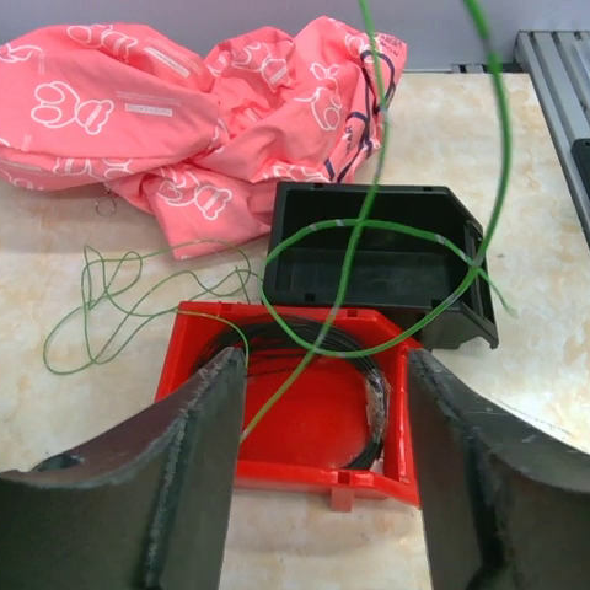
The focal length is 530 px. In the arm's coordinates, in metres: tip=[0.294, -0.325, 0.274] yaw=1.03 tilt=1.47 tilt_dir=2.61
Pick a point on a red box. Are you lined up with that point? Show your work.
Red box: pixel (310, 435)
Where the gripper would land, going straight down: (360, 537)
Error right in the picture ≈ -0.035 m
Error up in the picture ≈ 0.070 m
Picture right, in the arm's axes = (cos(yaw), sin(yaw)) = (cos(1.03), sin(1.03)) = (0.515, 0.857)
Picture up, in the arm's axes = (-sin(yaw), cos(yaw)) = (-0.857, 0.515)
Move = error right × picture right + error up × picture up = -0.035 × (0.515, 0.857) + 0.070 × (-0.857, 0.515) = (-0.078, 0.006) m
New position = tip + move = (0.294, -0.325) + (-0.078, 0.006) = (0.216, -0.319) m
Distance to move = √((-0.078)² + 0.006²) = 0.078 m
Lined up (within 0.02 m)? 0.078 ≥ 0.02, so no
